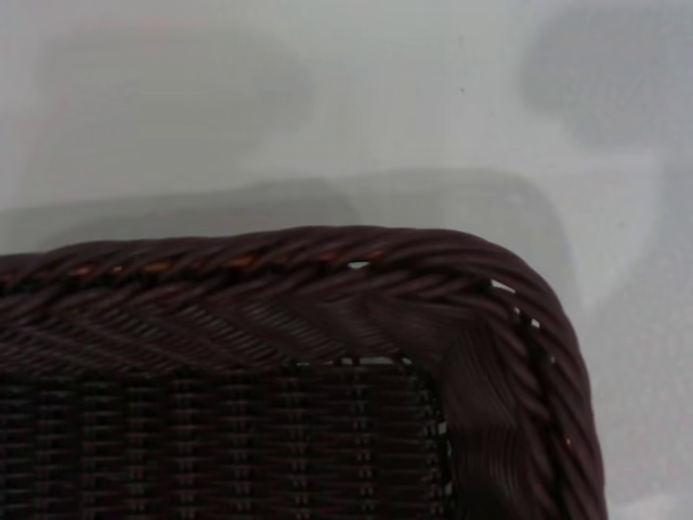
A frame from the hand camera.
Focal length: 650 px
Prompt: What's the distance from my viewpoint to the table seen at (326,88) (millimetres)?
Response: That's 268 millimetres.

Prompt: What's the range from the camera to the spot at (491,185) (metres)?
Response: Depth: 0.249 metres.

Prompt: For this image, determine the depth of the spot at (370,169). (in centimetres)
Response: Depth: 25.9 centimetres.

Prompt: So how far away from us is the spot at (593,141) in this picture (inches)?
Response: It's roughly 9.6 inches from the lens.

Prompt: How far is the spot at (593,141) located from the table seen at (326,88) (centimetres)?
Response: 10.6 centimetres

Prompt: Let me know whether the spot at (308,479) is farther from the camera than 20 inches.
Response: no

